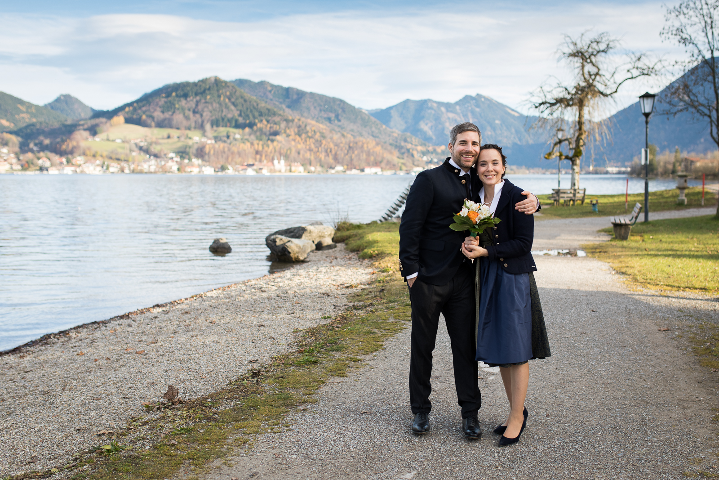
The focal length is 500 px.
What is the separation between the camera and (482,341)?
3930 millimetres

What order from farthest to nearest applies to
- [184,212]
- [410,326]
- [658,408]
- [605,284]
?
[184,212] → [605,284] → [410,326] → [658,408]

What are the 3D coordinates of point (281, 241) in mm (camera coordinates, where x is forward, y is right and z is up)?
(19156, -3003, -69)

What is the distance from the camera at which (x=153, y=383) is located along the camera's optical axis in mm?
6020

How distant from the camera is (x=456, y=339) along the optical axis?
13.7ft

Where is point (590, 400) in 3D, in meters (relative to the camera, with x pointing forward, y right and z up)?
(4.81, 2.22, -1.54)

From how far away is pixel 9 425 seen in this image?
5.05m

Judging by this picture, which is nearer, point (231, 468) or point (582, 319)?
point (231, 468)

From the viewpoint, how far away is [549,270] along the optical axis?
1176cm

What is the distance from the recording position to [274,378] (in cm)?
574

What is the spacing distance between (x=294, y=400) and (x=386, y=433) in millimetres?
1210

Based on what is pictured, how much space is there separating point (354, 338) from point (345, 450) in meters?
3.37

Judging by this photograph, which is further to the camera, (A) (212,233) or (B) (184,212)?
(B) (184,212)

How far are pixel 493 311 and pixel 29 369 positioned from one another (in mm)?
7007

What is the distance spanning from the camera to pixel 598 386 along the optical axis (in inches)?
204

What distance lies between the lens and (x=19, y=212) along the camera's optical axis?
144 feet

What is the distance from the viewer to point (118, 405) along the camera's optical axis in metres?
5.36

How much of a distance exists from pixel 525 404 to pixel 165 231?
27788 millimetres

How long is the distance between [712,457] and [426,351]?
2.19m

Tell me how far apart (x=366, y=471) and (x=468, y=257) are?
176 cm

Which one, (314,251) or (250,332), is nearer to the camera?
(250,332)

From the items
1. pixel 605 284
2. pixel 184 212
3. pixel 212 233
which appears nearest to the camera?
pixel 605 284

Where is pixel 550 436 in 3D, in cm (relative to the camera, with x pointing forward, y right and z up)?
(409, 156, -160)
